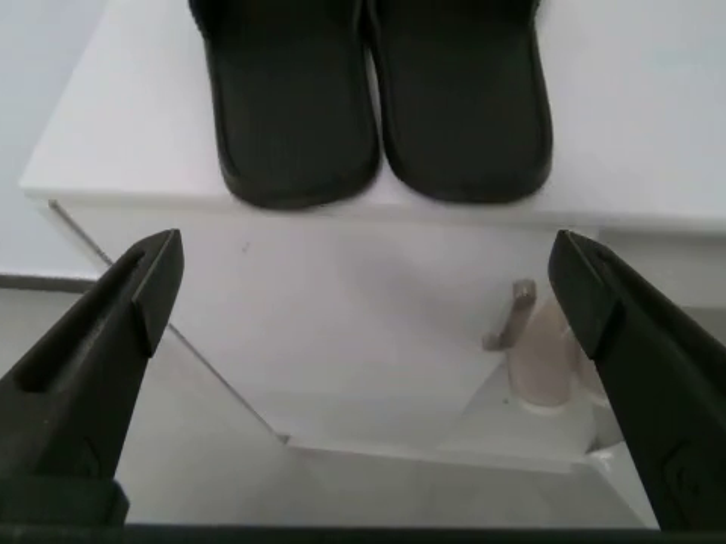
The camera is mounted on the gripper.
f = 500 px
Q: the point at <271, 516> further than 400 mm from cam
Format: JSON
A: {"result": true}
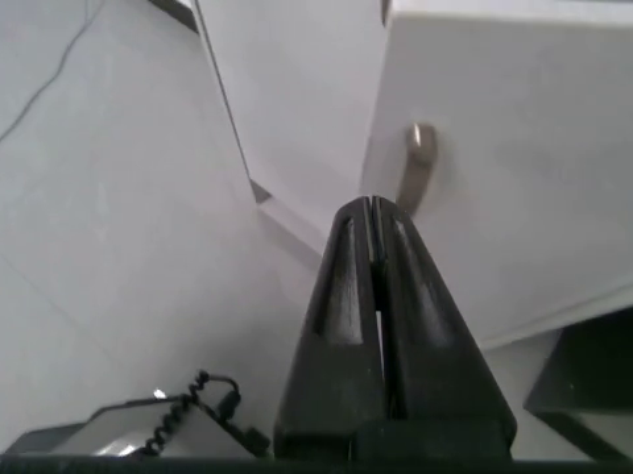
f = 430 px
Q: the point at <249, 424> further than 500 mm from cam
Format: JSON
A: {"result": true}
